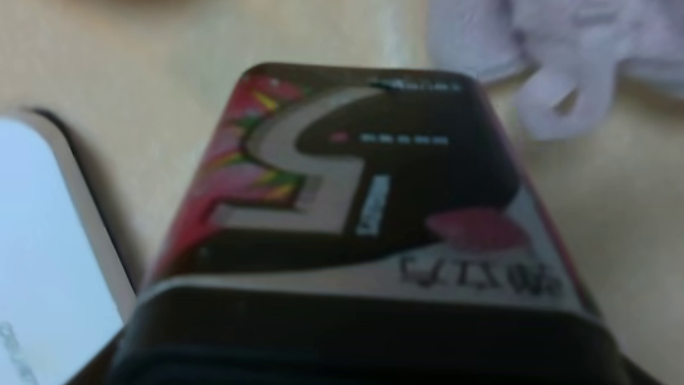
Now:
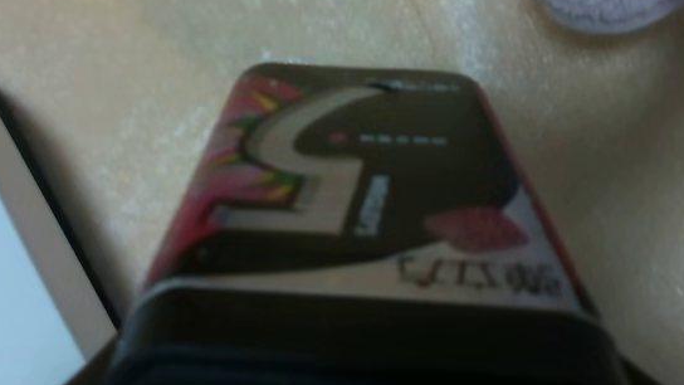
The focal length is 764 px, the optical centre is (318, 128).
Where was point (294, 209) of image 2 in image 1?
moved
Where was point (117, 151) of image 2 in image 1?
[145, 167]
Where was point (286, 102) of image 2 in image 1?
moved
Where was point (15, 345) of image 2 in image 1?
[69, 304]
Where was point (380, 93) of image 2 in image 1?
moved
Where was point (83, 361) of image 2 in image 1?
[118, 318]
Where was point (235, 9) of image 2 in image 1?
[235, 65]
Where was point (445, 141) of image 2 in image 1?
on the gripper
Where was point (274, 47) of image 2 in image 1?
hidden
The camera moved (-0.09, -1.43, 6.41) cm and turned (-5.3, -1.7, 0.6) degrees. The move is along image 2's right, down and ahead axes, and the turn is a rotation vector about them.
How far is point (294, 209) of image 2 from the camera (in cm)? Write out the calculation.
Match in image 1: it moved, so can't triangulate
Estimated depth ~ 8.8 cm
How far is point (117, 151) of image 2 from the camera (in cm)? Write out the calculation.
Match in image 1: (145, 167)
Lens distortion: small
Without the rotation = (145, 167) rotated by (5.3, 1.7, -0.6) degrees = (169, 98)
Shift in y = 98 - 151 = -53 px
Pixels from centre = 98 - 128 = -30 px
Depth = (focal length * move down - pixels from centre * move ahead) / shift = (764 * (-1.43) - (-30) * 6.41) / (-53) = (-1092.52 - (-192.3)) / (-53) = -900.22 / (-53) = 17.0 cm
